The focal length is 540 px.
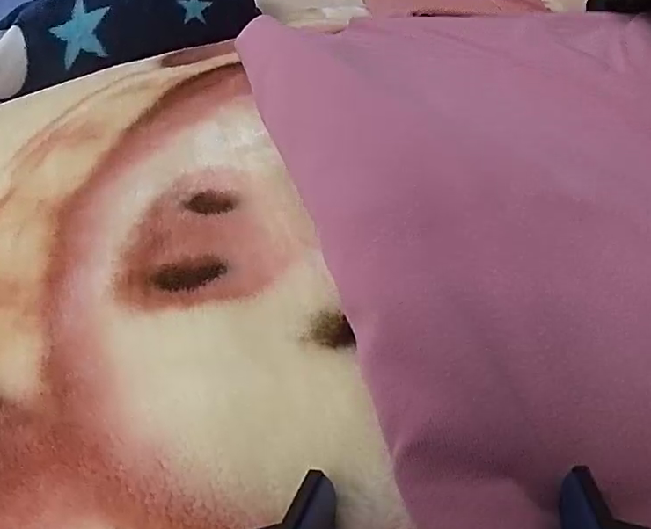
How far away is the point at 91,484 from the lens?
0.365ft

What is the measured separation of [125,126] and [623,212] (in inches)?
8.91

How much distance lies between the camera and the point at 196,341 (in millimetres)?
145

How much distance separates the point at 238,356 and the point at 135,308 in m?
0.039

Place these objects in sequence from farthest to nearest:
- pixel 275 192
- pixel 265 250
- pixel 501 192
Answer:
1. pixel 275 192
2. pixel 265 250
3. pixel 501 192

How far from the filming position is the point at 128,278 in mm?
167

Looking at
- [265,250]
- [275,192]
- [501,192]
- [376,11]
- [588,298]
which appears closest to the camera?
[588,298]

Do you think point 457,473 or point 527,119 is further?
point 527,119

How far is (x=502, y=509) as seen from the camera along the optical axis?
0.097 meters

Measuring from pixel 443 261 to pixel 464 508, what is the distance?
0.201 ft

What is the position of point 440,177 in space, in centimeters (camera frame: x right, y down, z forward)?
(3.3, -2.6, 15.5)

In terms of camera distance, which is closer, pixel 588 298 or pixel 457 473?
pixel 457 473

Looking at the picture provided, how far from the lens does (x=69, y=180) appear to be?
0.219m

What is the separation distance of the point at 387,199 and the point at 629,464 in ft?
0.312

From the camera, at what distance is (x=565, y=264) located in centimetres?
13.1

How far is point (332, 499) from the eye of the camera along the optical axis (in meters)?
0.104

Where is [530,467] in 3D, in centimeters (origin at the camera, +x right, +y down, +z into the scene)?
(4.2, 4.2, 10.2)

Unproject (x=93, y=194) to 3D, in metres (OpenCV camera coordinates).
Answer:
(-0.096, -0.031, 0.208)

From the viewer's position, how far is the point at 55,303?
0.525 ft

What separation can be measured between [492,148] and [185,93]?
0.184 m

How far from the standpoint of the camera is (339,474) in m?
0.112

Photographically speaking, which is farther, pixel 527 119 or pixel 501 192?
pixel 527 119

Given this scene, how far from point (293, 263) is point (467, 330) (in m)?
0.066
